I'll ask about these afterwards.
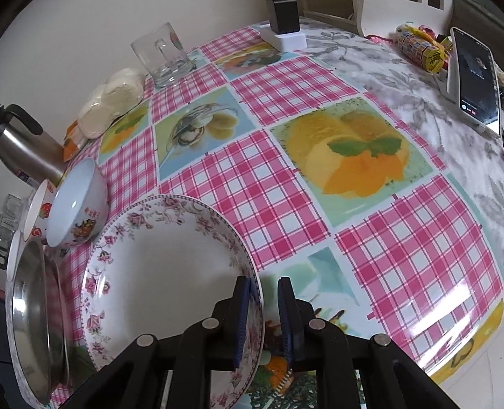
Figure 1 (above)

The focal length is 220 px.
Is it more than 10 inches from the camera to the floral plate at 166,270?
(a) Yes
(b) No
(b)

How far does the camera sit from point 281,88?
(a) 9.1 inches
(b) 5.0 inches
(a)

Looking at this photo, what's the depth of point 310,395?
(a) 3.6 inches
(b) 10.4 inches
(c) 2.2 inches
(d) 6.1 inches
(a)

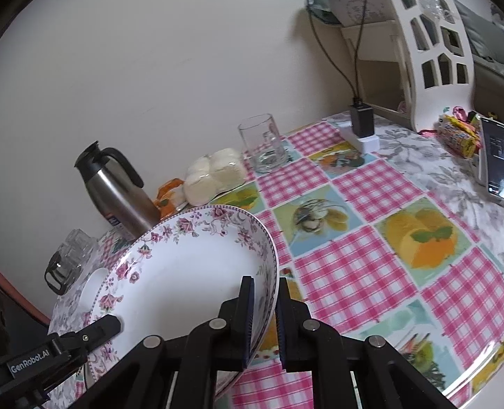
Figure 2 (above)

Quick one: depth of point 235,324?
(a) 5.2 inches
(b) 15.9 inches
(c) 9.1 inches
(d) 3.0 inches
(d)

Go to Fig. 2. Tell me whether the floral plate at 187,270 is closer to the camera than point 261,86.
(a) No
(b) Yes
(b)

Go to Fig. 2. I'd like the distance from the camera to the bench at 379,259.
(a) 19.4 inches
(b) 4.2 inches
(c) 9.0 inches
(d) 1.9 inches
(c)

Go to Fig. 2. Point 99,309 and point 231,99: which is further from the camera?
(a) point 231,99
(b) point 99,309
(a)

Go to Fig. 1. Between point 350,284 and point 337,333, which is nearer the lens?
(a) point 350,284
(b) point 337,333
(b)

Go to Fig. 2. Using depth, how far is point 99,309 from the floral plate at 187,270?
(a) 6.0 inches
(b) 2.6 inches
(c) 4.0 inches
(c)

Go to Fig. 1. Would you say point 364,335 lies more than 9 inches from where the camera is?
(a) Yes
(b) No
(b)

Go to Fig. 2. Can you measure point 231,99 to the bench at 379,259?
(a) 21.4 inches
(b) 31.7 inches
(a)

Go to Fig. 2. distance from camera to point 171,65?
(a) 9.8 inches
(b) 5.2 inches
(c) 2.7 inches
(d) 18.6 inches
(d)

